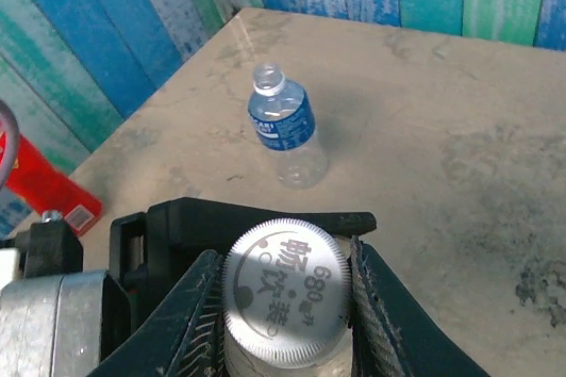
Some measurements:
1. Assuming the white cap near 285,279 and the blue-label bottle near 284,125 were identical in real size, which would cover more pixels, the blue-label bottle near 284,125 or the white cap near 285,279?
The white cap.
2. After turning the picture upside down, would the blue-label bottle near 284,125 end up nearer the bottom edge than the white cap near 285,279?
Yes.
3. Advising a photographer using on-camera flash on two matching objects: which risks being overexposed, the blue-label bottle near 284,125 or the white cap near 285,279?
The white cap.
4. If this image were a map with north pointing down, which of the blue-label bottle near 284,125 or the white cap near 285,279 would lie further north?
The white cap.
